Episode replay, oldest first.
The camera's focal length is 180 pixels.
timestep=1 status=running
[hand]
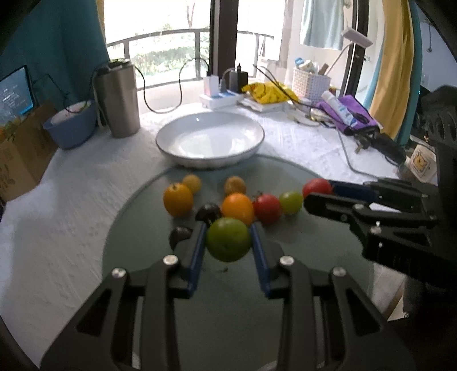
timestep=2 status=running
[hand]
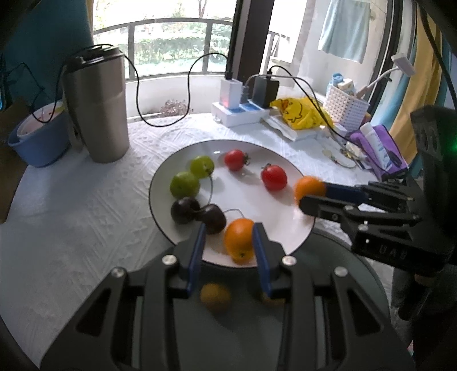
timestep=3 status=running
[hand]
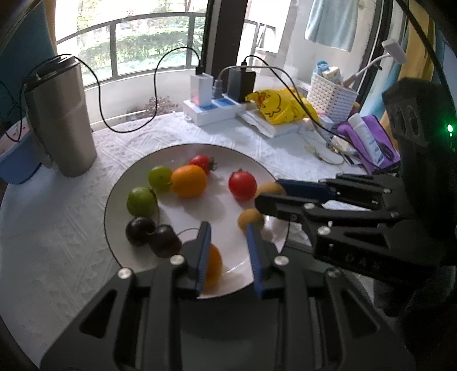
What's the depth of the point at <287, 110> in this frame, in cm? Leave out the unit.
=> 27.0
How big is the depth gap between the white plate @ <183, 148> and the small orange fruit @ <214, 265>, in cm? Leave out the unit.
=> 9.4
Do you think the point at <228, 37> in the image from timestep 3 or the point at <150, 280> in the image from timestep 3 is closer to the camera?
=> point at <150, 280> in the image from timestep 3
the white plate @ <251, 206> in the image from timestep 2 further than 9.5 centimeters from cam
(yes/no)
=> Yes
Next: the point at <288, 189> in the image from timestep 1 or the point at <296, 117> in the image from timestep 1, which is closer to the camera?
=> point at <288, 189> in the image from timestep 1
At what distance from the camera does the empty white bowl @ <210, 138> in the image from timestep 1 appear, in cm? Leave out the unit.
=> 30.2
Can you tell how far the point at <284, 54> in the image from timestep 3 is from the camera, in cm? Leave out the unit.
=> 156.6
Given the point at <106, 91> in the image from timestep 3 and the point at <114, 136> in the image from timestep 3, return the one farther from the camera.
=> point at <106, 91> in the image from timestep 3
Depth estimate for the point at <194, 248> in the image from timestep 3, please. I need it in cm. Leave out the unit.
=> 9.0
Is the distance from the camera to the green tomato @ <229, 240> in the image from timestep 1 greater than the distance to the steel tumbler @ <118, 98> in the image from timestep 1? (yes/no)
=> No
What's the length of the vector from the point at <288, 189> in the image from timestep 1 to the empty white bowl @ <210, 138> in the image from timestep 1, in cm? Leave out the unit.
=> 16.2
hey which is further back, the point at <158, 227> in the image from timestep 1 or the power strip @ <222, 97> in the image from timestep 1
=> power strip @ <222, 97> in the image from timestep 1
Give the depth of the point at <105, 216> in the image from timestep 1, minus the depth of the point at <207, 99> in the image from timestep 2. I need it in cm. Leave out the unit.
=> -151.5
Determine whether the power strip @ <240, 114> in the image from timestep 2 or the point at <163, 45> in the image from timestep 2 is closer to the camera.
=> power strip @ <240, 114> in the image from timestep 2
